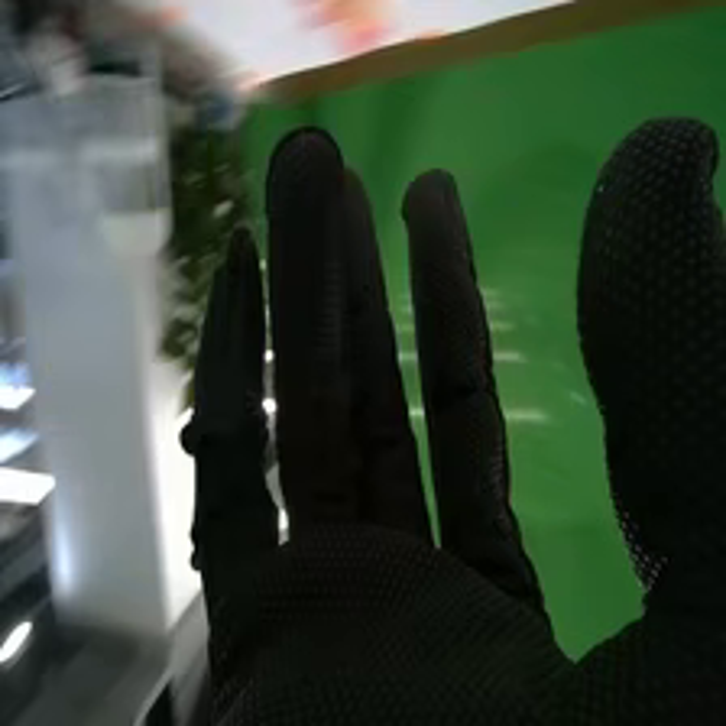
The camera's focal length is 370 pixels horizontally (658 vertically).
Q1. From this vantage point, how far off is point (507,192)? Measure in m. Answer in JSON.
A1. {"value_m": 1.106}

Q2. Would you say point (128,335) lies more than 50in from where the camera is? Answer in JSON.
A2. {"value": true}

